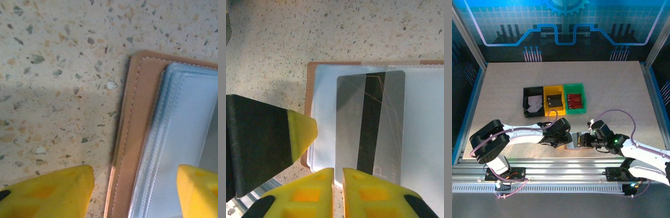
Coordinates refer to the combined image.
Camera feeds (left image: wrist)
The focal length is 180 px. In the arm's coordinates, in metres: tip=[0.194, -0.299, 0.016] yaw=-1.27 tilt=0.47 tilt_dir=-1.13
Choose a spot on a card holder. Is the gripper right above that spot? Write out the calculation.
Card holder: pixel (133, 113)
Spot straight below the gripper: (130, 168)
Offset right in the image ~ 0.002 m
Offset up in the image ~ 0.033 m
Image right, in the arm's axes = (cos(yaw), sin(yaw)) = (cos(-1.27), sin(-1.27)) = (0.296, -0.955)
Image up, in the arm's axes = (-sin(yaw), cos(yaw)) = (0.955, 0.296)
Move = offset right * image right + offset up * image up = 0.002 * (0.296, -0.955) + 0.033 * (0.955, 0.296) = (0.032, 0.008) m
New position = tip + move = (0.194, -0.299) + (0.032, 0.008) = (0.226, -0.291) m
Distance to move = sqrt(0.032**2 + 0.008**2) = 0.033 m
Lined up (within 0.02 m)? 0.033 >= 0.02, so no
